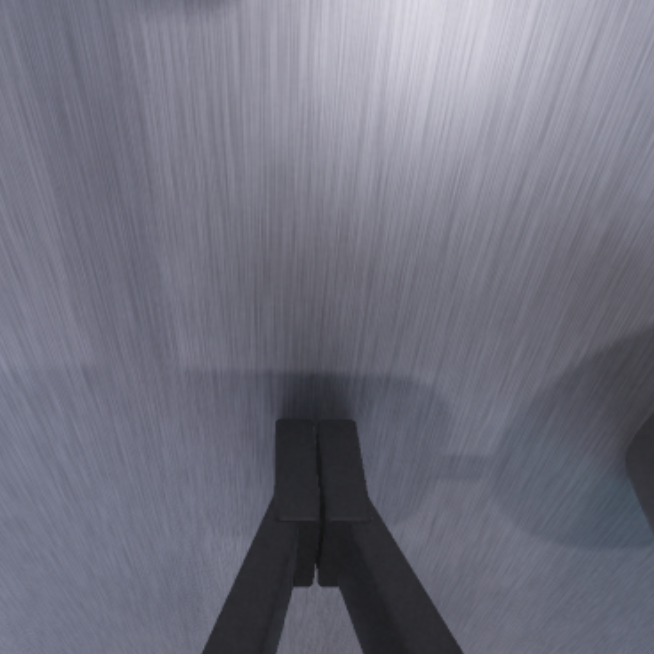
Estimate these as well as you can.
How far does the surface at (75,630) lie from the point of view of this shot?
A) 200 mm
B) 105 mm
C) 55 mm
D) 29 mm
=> A) 200 mm
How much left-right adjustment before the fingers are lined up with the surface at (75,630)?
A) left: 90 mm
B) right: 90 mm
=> A) left: 90 mm
